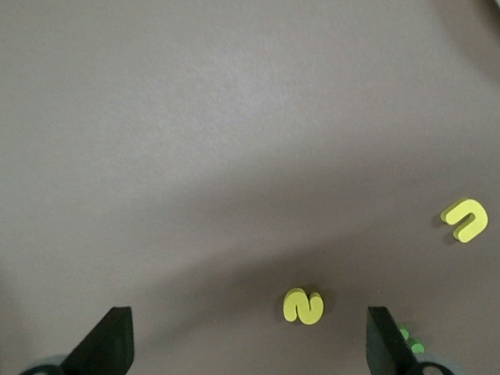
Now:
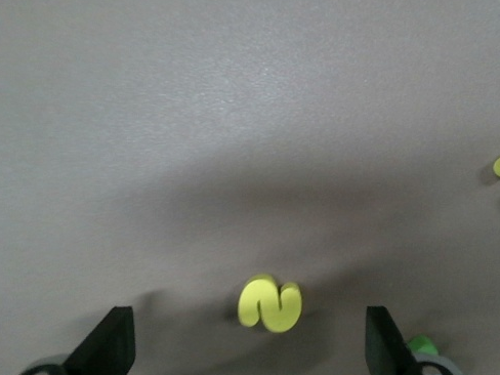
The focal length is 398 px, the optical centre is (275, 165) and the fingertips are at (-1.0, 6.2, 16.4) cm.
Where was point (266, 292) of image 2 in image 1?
[300, 300]
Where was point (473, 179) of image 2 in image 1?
[428, 223]
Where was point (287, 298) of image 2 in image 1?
[314, 303]
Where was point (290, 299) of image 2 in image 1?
[316, 303]
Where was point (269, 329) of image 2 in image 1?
[304, 323]
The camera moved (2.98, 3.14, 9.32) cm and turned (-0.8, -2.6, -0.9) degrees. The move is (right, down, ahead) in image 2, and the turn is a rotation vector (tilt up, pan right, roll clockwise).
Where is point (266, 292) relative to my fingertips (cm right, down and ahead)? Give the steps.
Match in image 1: (300, 300)
Lens distortion: small
With the camera's turn undone = (300, 300) rotated by (0.8, 2.6, 0.9) degrees = (316, 295)
Shift in x = 316 - 266 = 50 px
Pixels from centre = 316 - 275 = 41 px
Depth = (focal length × move right - pixels from centre × move ahead) / shift = (398 × 2.98 - 41 × 9.32) / 50 = (1186.04 - 382.12) / 50 = 803.92 / 50 = 16.1 cm
Right of the camera = (x - centre x) × depth / focal length = (266 - 275) × 16.1 / 398 = -0.4 cm
Down from the camera = (y - centre y) × depth / focal length = (292 - 165) × 16.1 / 398 = 5.1 cm
From the fingertips = (right, down, depth) - fingertips = (-0.4, 5.1, 16.1) - (-1.0, 6.2, 16.4) = (0.6, -1.1, -0.3) cm
Between the fingers? maybe
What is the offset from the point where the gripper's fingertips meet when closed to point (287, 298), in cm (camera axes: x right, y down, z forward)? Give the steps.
Match in image 1: (314, 303)
Lens distortion: small
With the camera's turn undone = (314, 303) rotated by (0.8, 2.6, 0.9) degrees = (330, 298)
Shift in x = 330 - 287 = 43 px
Pixels from centre = 330 - 275 = 55 px
Depth = (focal length × move right - pixels from centre × move ahead) / shift = (398 × 2.98 - 55 × 9.32) / 43 = (1186.04 - 512.6) / 43 = 673.44 / 43 = 15.7 cm
Right of the camera = (x - centre x) × depth / focal length = (287 - 275) × 15.7 / 398 = 0.5 cm
Down from the camera = (y - centre y) × depth / focal length = (298 - 165) × 15.7 / 398 = 5.2 cm
From the fingertips = (right, down, depth) - fingertips = (0.5, 5.2, 15.7) - (-1.0, 6.2, 16.4) = (1.5, -1.0, -0.7) cm
Between the fingers? yes
